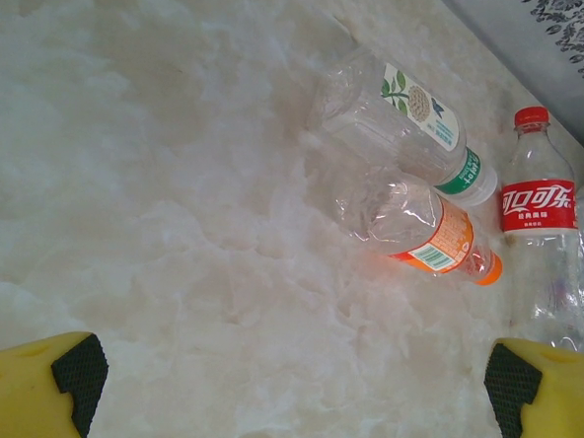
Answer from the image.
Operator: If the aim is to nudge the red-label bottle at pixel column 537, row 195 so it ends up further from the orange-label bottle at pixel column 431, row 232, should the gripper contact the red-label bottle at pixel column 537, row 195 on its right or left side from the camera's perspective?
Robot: left
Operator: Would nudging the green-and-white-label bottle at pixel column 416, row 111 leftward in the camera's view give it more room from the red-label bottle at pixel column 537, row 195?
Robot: yes
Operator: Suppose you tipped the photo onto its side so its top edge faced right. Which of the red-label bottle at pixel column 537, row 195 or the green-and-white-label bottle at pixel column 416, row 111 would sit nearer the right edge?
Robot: the green-and-white-label bottle
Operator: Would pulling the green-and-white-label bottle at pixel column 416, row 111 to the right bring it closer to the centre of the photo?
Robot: no
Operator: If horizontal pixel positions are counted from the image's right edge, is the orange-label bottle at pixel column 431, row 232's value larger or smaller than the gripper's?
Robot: smaller
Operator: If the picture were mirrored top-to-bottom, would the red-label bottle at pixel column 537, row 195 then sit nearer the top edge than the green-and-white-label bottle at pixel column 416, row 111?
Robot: yes
